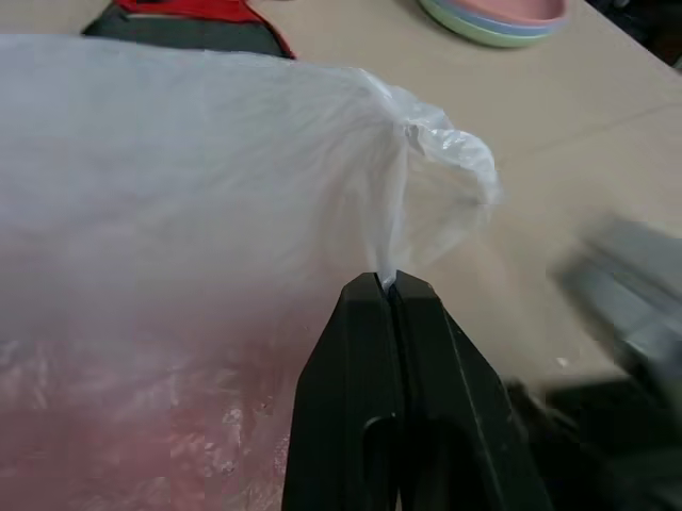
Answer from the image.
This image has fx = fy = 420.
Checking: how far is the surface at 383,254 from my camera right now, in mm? About 105 mm.
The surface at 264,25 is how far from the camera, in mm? It's roughly 376 mm from the lens.
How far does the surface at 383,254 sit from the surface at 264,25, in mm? Around 350 mm, point to point.
